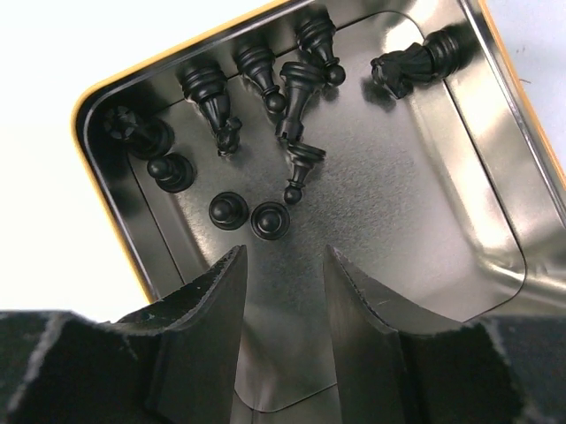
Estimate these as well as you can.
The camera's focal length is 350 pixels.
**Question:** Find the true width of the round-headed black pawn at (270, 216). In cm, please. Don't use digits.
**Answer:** two centimetres

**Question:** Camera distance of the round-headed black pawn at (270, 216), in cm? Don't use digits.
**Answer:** eighteen centimetres

